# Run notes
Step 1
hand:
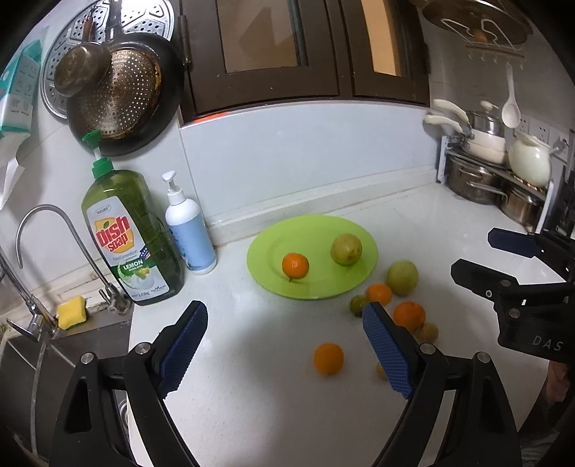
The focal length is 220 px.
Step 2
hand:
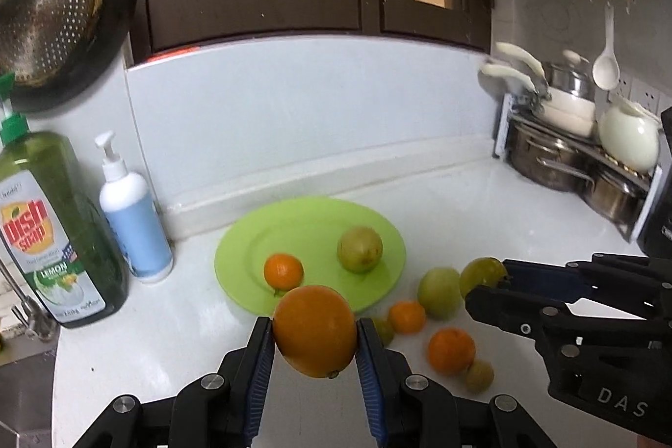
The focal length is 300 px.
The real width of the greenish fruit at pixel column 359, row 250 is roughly 4.8cm.
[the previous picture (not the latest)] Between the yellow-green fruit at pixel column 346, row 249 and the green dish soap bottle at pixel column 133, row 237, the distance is 31.3cm.
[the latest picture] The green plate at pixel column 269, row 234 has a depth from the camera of 39.3cm.
